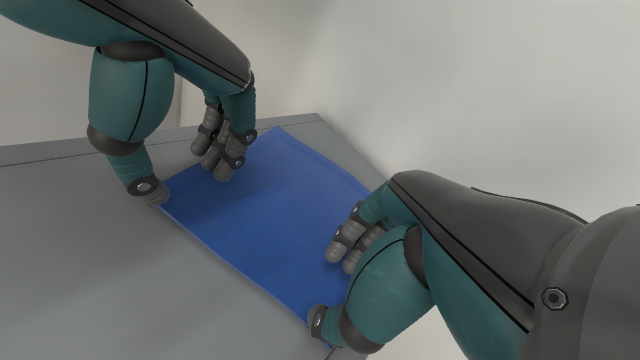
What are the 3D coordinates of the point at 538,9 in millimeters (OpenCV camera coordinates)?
(206, -161, 227)

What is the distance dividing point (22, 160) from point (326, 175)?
258 mm

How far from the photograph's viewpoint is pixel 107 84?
98 millimetres

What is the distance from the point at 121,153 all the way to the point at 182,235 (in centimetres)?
8.5

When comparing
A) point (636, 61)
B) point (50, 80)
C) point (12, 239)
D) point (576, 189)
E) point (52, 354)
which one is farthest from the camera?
point (50, 80)

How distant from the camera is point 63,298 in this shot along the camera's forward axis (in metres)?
0.135

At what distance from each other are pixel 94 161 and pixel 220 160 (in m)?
0.098

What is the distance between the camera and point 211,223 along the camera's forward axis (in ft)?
0.644

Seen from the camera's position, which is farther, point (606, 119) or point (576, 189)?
point (576, 189)

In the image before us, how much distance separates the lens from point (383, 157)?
373 mm

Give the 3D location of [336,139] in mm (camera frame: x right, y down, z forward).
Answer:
(26, -65, 385)

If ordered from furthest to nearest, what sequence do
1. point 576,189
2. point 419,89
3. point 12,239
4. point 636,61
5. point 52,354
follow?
point 419,89
point 576,189
point 636,61
point 12,239
point 52,354

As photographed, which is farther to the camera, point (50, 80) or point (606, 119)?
point (50, 80)

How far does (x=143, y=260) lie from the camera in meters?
0.163

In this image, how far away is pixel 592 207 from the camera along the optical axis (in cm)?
23.9

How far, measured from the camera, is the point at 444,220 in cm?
7.3

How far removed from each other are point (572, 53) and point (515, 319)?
297 mm

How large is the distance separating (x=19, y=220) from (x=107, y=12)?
15.7 cm

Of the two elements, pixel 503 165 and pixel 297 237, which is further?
pixel 503 165

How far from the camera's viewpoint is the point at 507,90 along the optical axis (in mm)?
257

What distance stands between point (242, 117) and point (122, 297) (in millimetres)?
133

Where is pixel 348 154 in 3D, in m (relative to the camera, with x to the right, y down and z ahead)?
(0.044, -0.039, 0.369)

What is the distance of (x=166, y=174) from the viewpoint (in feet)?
0.706
